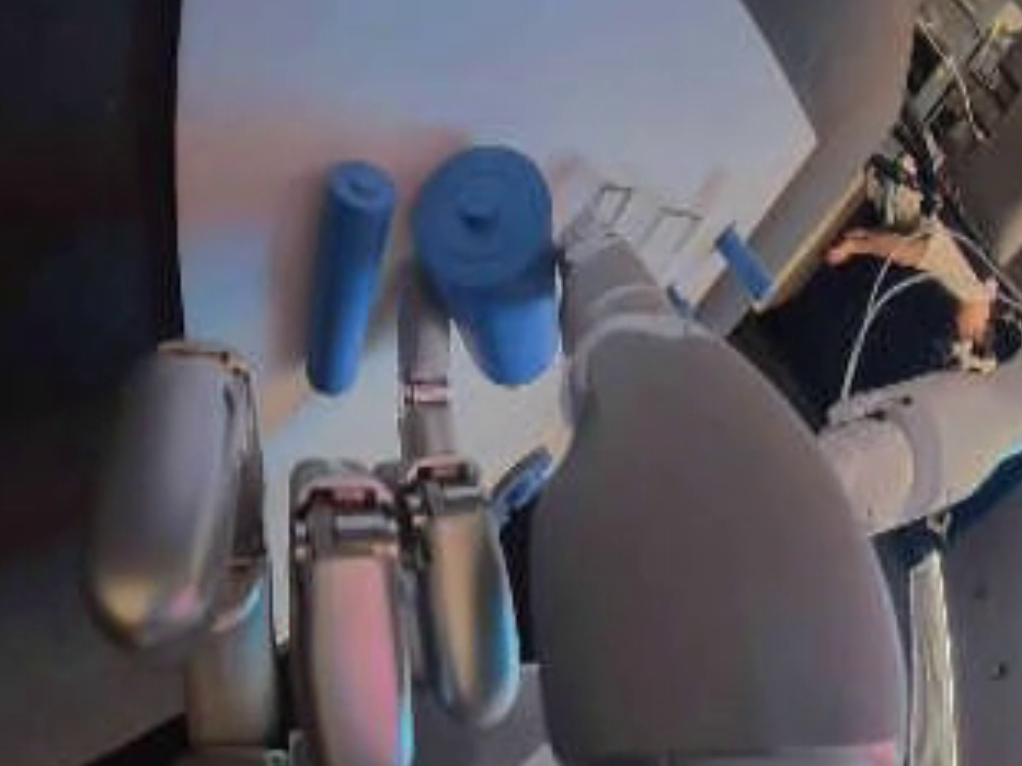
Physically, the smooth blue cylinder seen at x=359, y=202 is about 5 cm in length.
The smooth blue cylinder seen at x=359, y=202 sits 8 cm from the camera.
